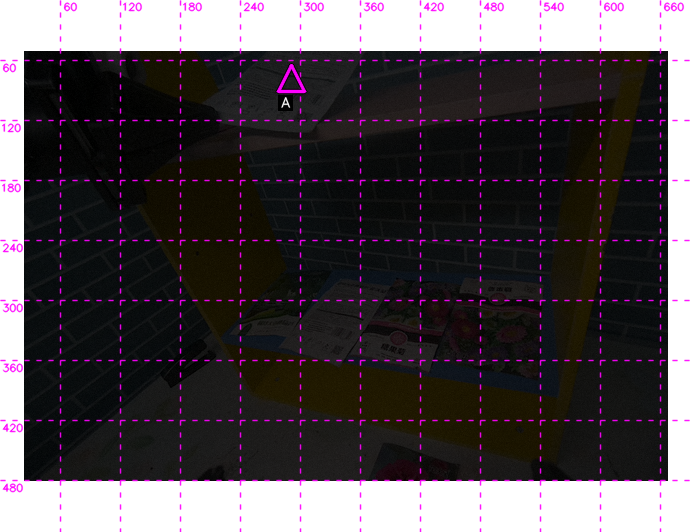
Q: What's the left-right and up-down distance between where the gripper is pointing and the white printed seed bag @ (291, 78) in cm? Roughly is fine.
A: 8 to the left, 12 up
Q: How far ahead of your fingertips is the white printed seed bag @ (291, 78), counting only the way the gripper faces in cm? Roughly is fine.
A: 30
